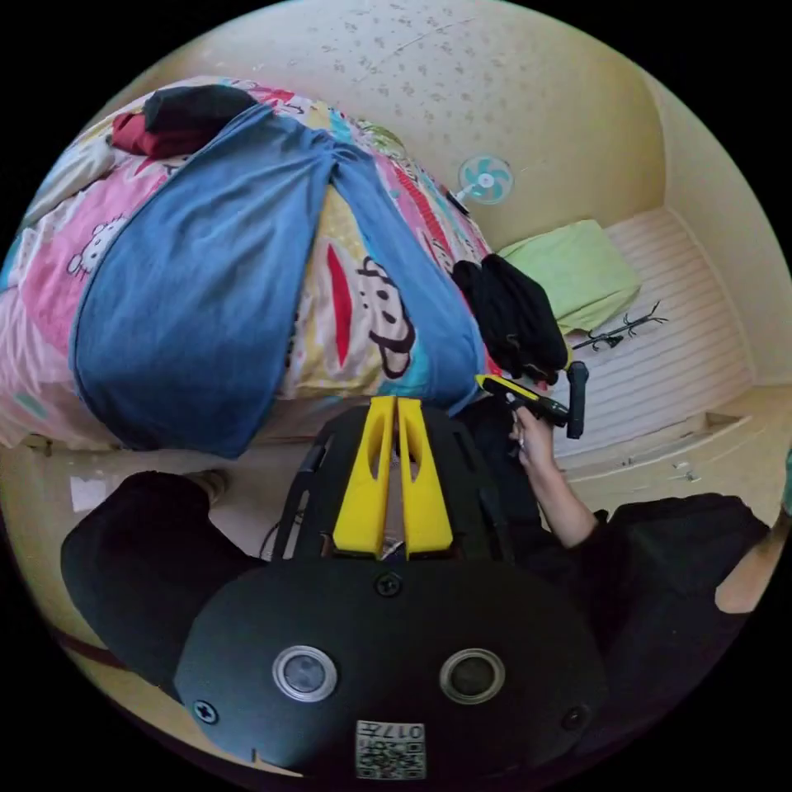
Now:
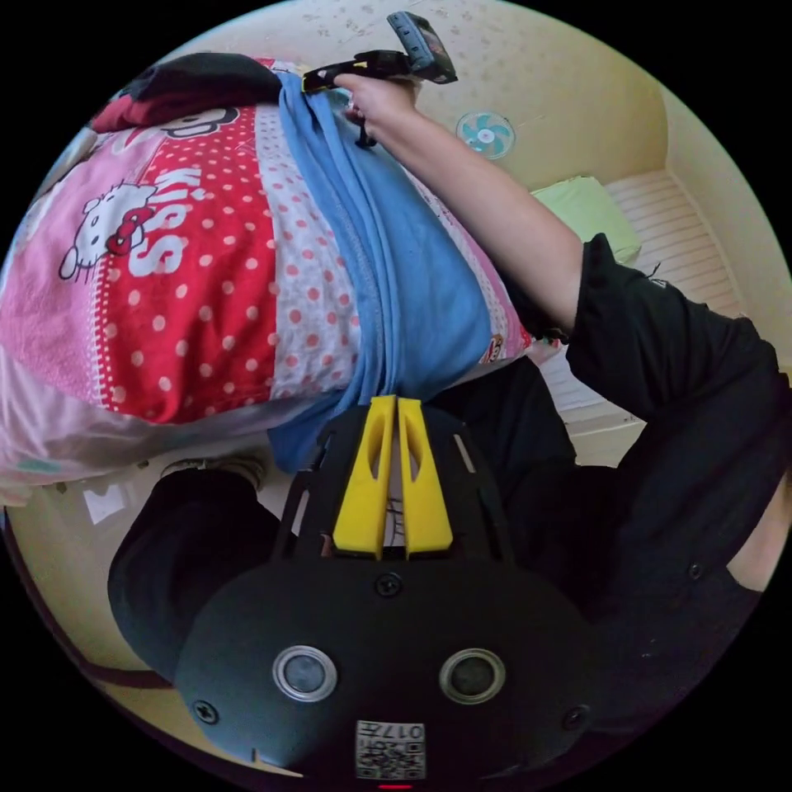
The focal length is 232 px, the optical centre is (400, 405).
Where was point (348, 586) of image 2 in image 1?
on the gripper
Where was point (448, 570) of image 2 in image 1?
on the gripper
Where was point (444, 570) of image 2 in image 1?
on the gripper
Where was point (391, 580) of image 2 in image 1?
on the gripper
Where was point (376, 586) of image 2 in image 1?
on the gripper
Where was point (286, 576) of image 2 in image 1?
on the gripper
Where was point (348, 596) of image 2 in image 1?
on the gripper
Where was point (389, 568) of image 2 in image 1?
on the gripper
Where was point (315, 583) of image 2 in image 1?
on the gripper
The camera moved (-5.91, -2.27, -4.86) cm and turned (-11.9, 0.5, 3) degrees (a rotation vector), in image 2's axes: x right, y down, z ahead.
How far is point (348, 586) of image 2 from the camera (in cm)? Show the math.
Same point in image 1: it moves with the camera, so can't triangulate
Depth ≈ 4.5 cm
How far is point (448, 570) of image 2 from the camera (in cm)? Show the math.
Same point in image 1: it moves with the camera, so can't triangulate
Depth ≈ 4.8 cm
